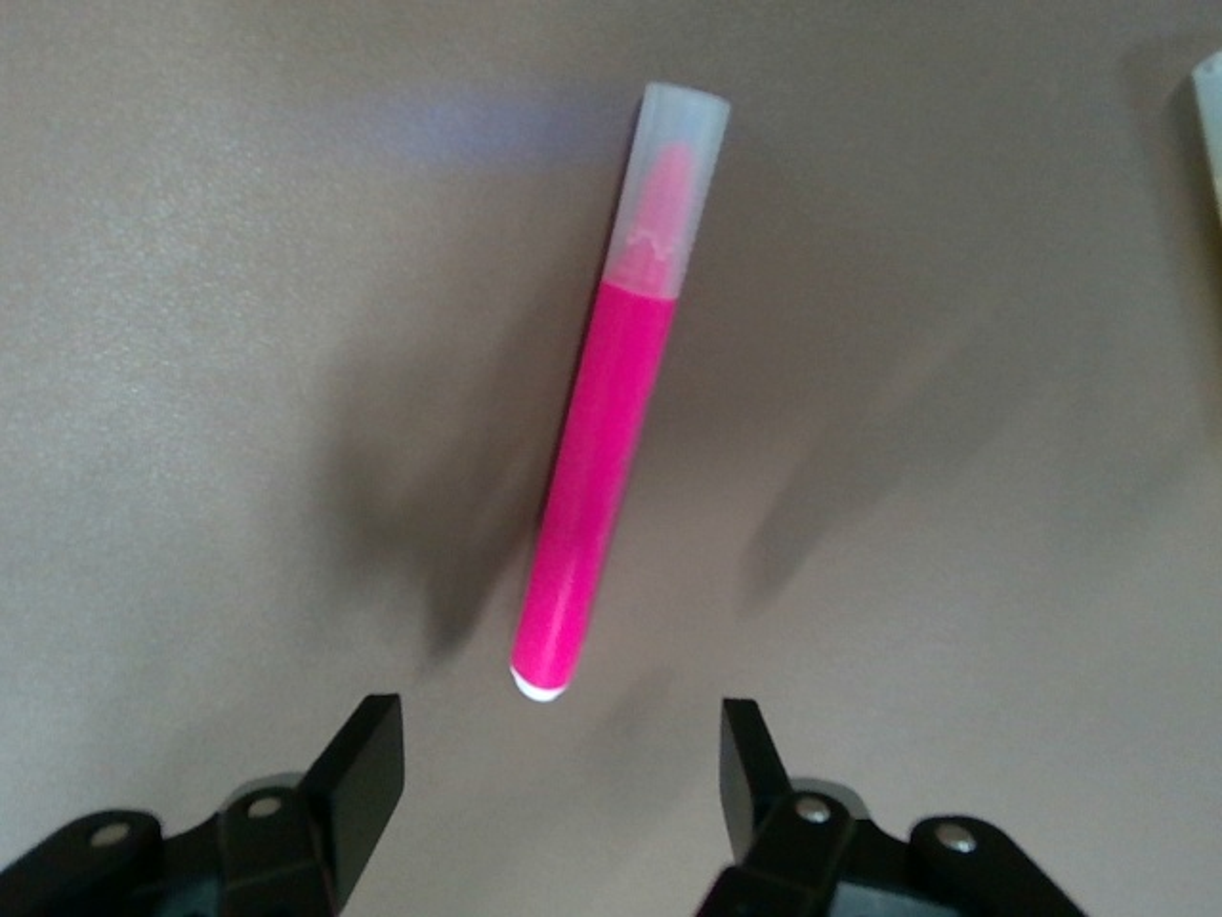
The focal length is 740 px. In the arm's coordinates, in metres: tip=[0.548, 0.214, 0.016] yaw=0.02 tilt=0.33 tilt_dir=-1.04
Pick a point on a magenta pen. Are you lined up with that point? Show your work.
Magenta pen: pixel (604, 446)
Going straight down, the gripper lands at: (560, 689)
Offset right in the picture ≈ 0.011 m
Offset up in the picture ≈ 0.063 m
Picture right, in the arm's axes = (cos(yaw), sin(yaw)) = (cos(0.02), sin(0.02)) = (1.000, 0.020)
Picture up, in the arm's axes = (-sin(yaw), cos(yaw)) = (-0.020, 1.000)
Move = offset right * picture right + offset up * picture up = 0.011 * (1.000, 0.020) + 0.063 * (-0.020, 1.000) = (0.010, 0.063) m
Target = tip + move = (0.548, 0.214) + (0.010, 0.063) = (0.558, 0.277) m
Distance to move = sqrt(0.010^2 + 0.063^2) = 0.064 m
Lined up (within 0.02 m)? 0.064 >= 0.02, so no
